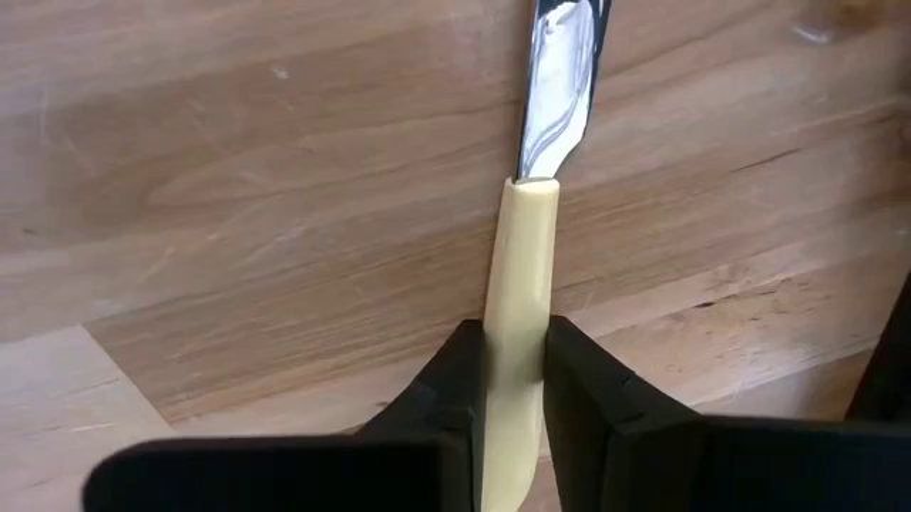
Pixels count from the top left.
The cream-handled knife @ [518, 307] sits 8.6 cm from the camera.
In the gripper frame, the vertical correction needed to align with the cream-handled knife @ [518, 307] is 1.6 cm up.
